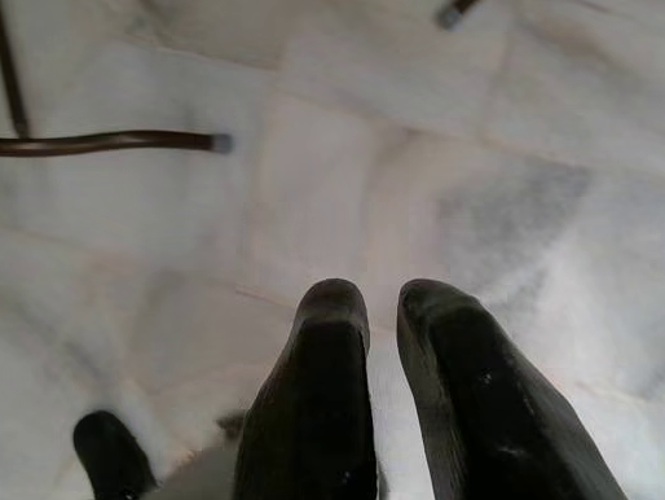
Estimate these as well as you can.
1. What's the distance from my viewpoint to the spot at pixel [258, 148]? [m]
0.706 m.
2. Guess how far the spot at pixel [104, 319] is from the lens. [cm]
69.3 cm.
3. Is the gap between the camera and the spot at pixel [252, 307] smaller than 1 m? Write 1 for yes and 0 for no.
1
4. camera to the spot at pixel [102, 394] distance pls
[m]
0.675 m.
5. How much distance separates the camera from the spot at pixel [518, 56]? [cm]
67.7 cm.
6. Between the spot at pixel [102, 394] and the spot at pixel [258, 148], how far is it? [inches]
15.1 in.
